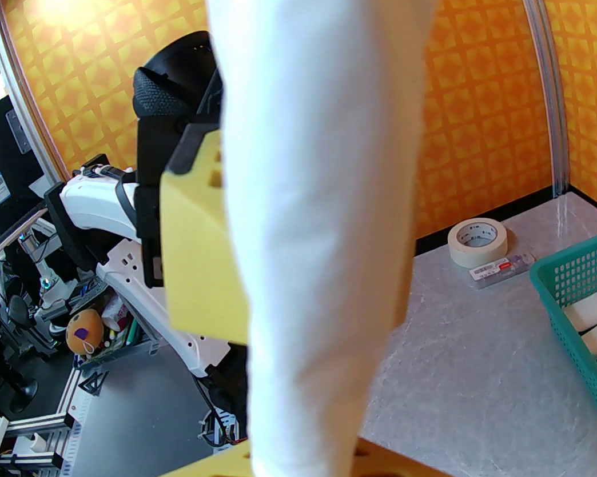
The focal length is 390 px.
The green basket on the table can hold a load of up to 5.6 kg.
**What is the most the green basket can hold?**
5.6 kg

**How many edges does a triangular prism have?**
Nine edges

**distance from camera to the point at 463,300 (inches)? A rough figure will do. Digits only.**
23

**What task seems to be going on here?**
Moving a white object

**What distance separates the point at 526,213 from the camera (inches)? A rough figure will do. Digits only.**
28

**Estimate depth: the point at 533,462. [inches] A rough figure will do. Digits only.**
13

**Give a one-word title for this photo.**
Workstation

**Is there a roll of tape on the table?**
Yes, a roll of tape is lying on the table.

